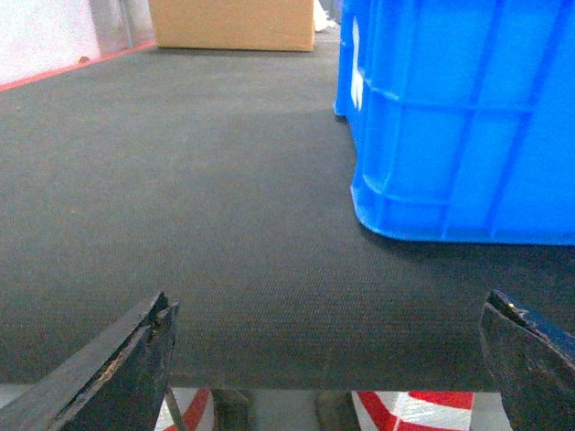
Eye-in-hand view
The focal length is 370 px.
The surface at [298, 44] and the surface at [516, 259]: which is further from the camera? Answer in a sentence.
Comparing the surface at [516, 259] and the surface at [298, 44], the more distant object is the surface at [298, 44].

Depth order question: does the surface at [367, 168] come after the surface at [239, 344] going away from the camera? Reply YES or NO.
YES.

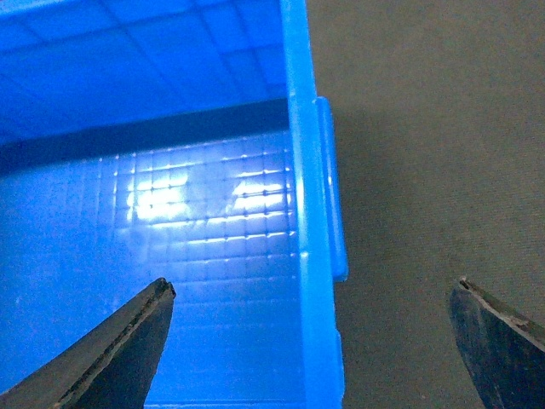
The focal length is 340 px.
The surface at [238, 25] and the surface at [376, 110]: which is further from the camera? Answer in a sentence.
Comparing the surface at [376, 110] and the surface at [238, 25], the more distant object is the surface at [376, 110].

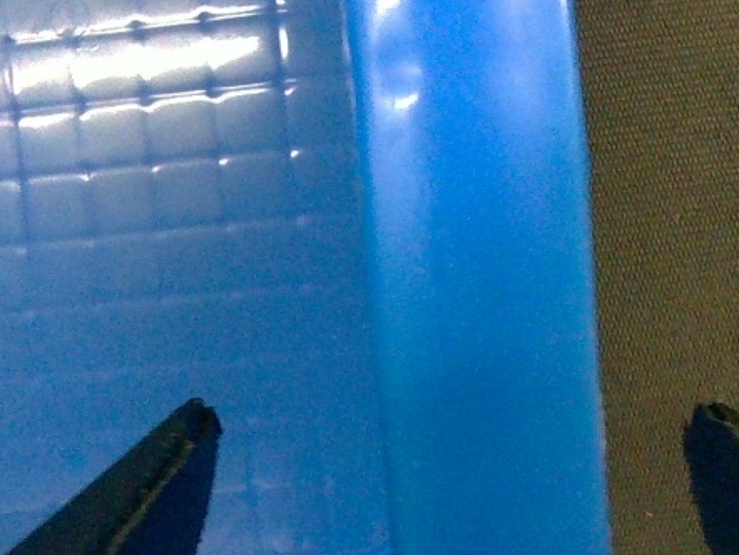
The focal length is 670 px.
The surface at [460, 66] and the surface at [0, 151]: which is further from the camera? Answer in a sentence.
Comparing the surface at [0, 151] and the surface at [460, 66], the more distant object is the surface at [0, 151].

